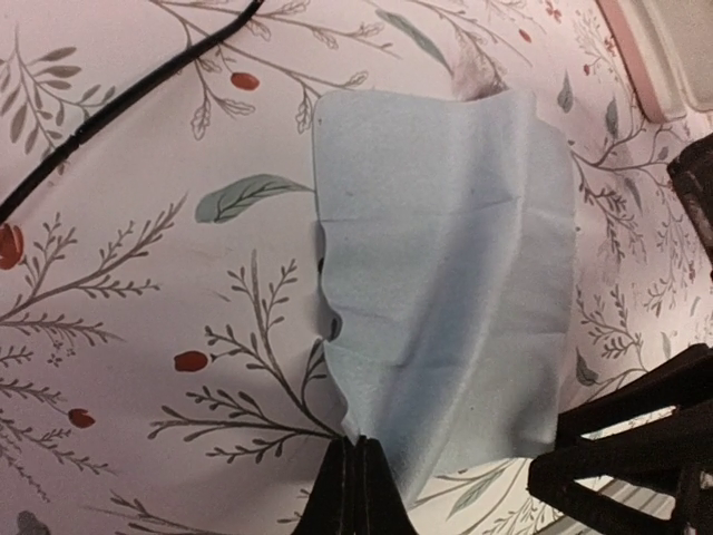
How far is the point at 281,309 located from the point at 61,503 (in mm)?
91

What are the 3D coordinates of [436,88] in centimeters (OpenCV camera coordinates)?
(2.9, -6.0, 12.0)

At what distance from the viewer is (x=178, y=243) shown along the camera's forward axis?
0.090 metres

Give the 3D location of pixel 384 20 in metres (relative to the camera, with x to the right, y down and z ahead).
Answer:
(0.011, -0.084, 0.113)

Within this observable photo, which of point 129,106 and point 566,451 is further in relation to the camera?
point 566,451

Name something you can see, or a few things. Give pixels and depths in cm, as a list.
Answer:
- cloth (446,256): 11.7 cm

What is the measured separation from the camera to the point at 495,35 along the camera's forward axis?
0.133 meters

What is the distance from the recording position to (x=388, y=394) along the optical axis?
11.0 centimetres

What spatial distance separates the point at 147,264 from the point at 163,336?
0.019 metres

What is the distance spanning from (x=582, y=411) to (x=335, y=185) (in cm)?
12.6

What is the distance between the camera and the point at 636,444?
84mm

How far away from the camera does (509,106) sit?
130mm

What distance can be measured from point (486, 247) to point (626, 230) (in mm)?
111

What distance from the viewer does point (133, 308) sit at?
8.5cm

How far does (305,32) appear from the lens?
4.05 inches

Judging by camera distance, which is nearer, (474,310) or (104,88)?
(104,88)

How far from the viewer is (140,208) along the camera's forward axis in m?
0.086

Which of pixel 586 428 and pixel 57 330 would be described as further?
pixel 586 428
